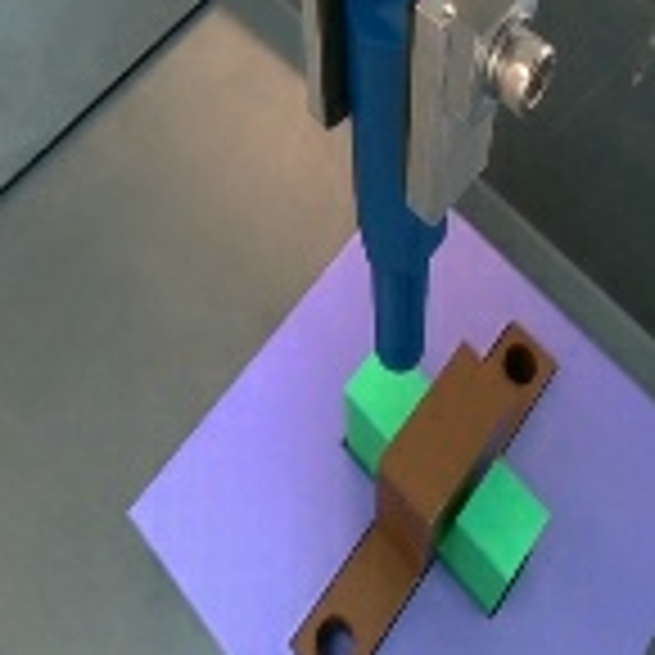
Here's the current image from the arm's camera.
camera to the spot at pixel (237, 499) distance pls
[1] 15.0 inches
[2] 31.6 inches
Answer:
1
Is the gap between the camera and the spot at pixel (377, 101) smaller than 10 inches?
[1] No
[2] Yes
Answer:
2
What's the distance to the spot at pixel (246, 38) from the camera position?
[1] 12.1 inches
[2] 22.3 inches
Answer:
2
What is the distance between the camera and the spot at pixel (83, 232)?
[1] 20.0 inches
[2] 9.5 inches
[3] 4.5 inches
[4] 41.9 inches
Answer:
1
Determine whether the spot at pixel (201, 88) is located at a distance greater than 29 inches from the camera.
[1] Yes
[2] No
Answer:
2
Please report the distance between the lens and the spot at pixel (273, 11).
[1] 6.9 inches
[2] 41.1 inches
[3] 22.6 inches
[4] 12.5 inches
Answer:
3
